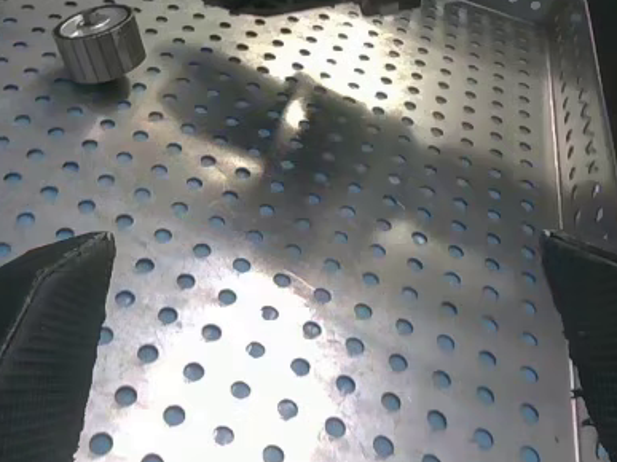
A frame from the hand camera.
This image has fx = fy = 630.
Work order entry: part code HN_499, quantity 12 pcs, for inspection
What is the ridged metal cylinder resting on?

It is resting on a perforated metal tray.

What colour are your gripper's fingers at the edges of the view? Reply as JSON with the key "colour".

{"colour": "black"}

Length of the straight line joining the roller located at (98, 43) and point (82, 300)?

192 millimeters

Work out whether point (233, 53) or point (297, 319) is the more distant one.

point (233, 53)

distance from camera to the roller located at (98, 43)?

250 millimeters

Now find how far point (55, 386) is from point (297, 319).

143 millimeters

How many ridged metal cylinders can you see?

Just one.

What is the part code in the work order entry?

HN_499

